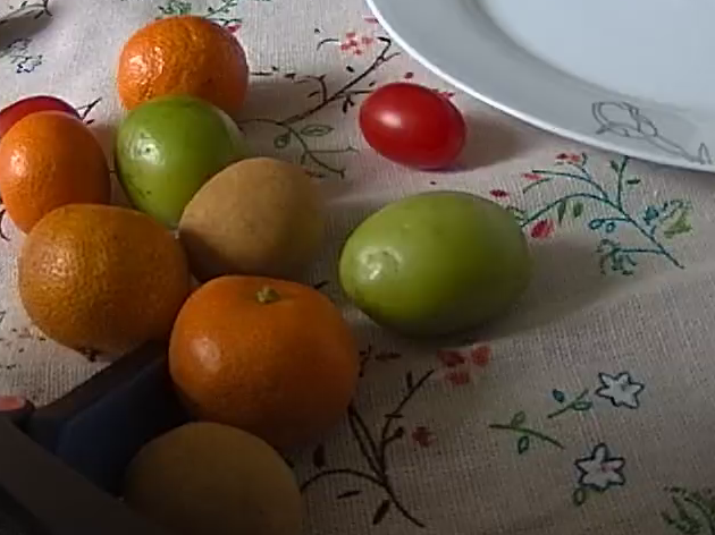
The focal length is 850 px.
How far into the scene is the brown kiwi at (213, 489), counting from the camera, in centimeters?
10.0 cm, roughly.
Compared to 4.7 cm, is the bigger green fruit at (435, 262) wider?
no
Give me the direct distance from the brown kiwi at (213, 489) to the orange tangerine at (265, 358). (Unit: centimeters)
My estimate is 3.0 cm.
